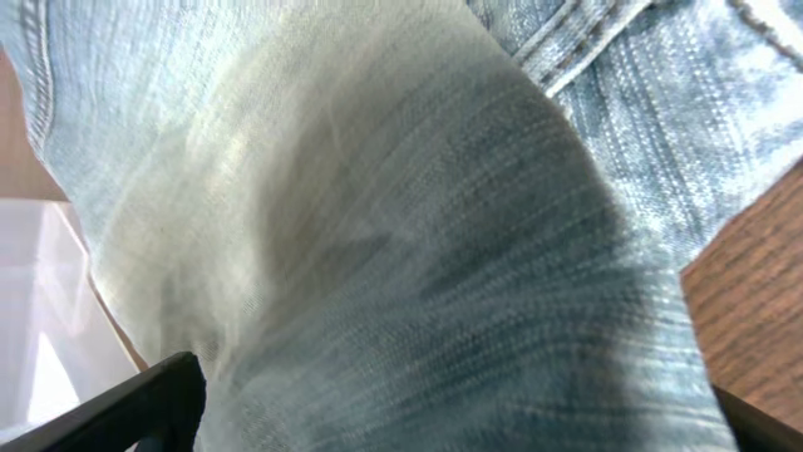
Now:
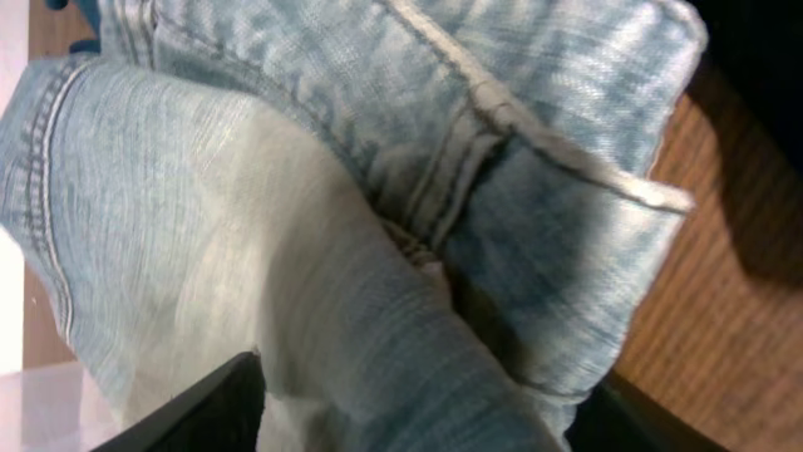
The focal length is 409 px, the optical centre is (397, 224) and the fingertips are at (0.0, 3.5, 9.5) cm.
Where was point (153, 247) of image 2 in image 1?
[168, 60]
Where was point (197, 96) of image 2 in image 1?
out of view
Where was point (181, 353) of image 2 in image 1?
[186, 182]
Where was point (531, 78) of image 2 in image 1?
out of view
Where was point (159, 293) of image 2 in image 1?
[163, 116]
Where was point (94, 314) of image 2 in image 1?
[79, 126]
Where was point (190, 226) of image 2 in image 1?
[219, 42]
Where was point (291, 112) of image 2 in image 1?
out of view
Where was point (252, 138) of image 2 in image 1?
out of view
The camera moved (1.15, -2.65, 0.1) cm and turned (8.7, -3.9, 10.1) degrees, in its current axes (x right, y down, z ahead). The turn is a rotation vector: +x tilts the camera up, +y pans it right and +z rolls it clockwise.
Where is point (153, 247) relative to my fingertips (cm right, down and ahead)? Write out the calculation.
Match in image 1: (168, 60)
Lens distortion: small
With the camera's turn undone = (168, 60) rotated by (-8.7, 3.9, -10.1) degrees = (193, 169)
Disparity in y = 169 - 247 = -78 px
Pixels from centre = 169 - 224 = -55 px
Depth = (focal length × move down - pixels from centre × move ahead) / disparity = (409 × (-2.65) - (-55) × 0.1) / (-78) = (-1083.85 - (-5.5)) / (-78) = -1078.35 / (-78) = 13.8 cm
Right of the camera = (x - centre x) × depth / focal length = (153 - 397) × 13.8 / 409 = -8.2 cm
Down from the camera = (y - centre y) × depth / focal length = (247 - 224) × 13.8 / 409 = 0.8 cm
Offset = (right, down, depth) - fingertips = (-8.2, 0.8, 13.8) - (0.0, 3.5, 9.5) = (-8.2, -2.7, 4.3) cm
Is that point where the fingertips would close? no
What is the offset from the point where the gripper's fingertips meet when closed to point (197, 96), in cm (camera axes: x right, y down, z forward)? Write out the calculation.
Match in image 1: out of view, so can't triangulate
Depth by eye ≈ 10.9 cm
Right of the camera = (x - centre x) × depth / focal length = (197 - 397) × 10.9 / 409 = -5.3 cm
Down from the camera = (y - centre y) × depth / focal length = (96 - 224) × 10.9 / 409 = -3.4 cm
Offset = (right, down, depth) - fingertips = (-5.3, -3.4, 10.9) - (0.0, 3.5, 9.5) = (-5.3, -6.9, 1.4) cm
Is that point where the fingertips would close? no
